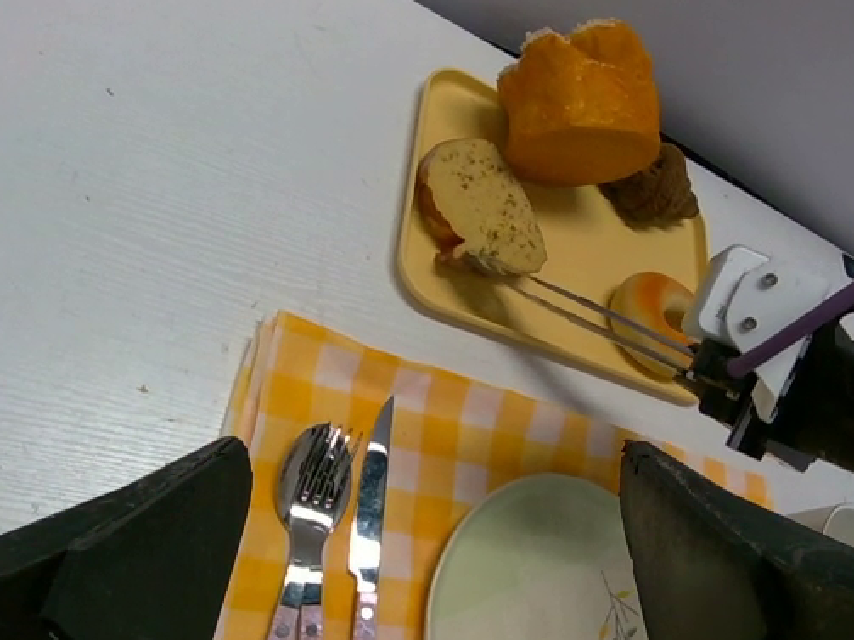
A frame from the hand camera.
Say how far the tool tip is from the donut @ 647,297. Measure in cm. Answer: 41.5
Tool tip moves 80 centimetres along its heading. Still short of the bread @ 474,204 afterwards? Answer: No.
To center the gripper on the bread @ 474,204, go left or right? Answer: right
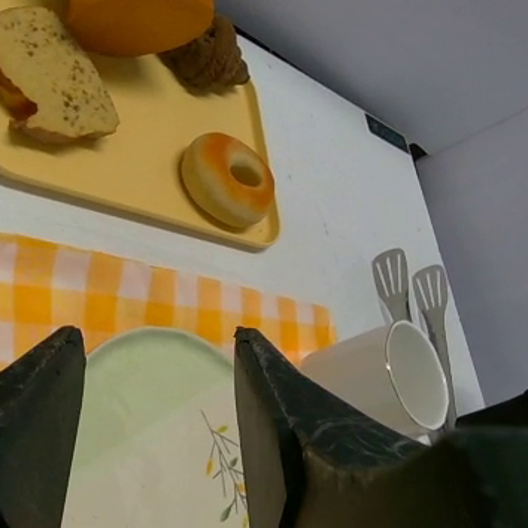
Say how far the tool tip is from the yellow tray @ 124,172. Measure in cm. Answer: 34.2
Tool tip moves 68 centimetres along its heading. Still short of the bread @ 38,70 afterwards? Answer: No.
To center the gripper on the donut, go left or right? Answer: right
